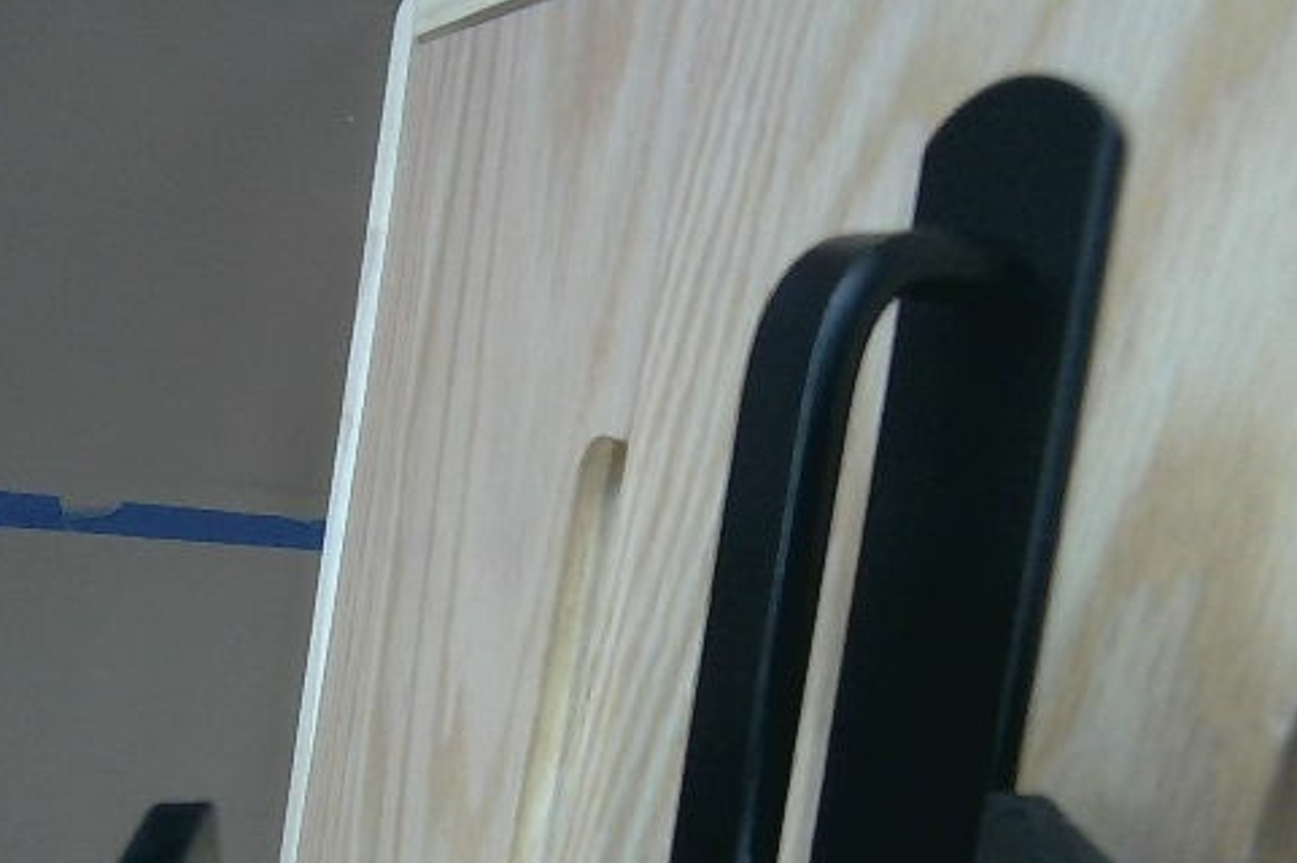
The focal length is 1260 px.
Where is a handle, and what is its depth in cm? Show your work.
Location: (996, 273)
Opposite edges: (710, 607), (1032, 663)
Span in pixels = sqrt((1032 - 710)**2 + (663 - 607)**2) = 327 px
True span ~ 3.8 cm
Distance from the camera = focal length * true span / span in pixels = 1260 * 3.8 / 327 = 14.6 cm
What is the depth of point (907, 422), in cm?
16.2
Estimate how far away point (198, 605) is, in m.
0.370
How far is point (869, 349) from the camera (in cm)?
16.8
